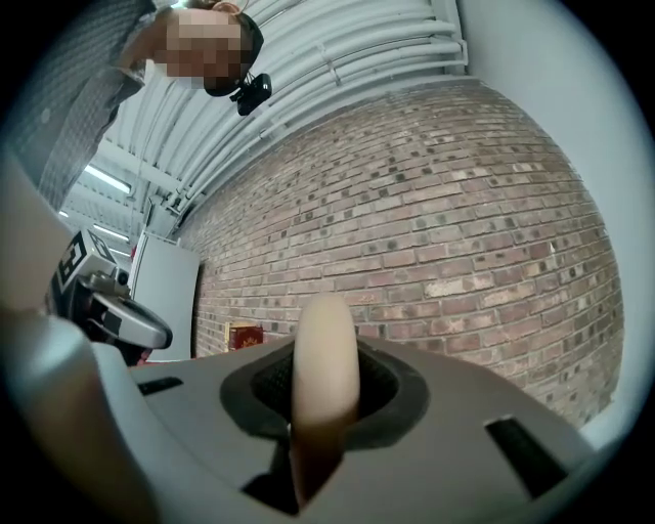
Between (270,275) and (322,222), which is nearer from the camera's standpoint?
(322,222)

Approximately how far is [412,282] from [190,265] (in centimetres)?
154.8

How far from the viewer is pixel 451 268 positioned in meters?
0.410

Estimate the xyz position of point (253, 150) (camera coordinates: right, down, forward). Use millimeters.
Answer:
(-757, -1108, 1298)

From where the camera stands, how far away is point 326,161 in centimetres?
80.4

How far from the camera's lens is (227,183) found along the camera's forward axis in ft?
4.986

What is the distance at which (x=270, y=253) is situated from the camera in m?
0.801

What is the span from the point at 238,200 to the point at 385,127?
123.1 cm

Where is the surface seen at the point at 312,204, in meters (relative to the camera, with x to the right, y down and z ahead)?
(-0.075, -0.280, 0.756)

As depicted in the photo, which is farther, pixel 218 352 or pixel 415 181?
pixel 218 352

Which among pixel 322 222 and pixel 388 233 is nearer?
pixel 388 233

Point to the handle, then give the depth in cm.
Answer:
(325, 372), 6.3 cm

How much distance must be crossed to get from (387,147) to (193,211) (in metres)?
2.969

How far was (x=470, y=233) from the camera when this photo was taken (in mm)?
401

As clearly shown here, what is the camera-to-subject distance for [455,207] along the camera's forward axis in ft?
1.449

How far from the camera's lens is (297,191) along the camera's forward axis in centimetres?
84.0

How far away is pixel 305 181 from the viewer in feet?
2.734

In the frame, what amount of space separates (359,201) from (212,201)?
1.935 meters
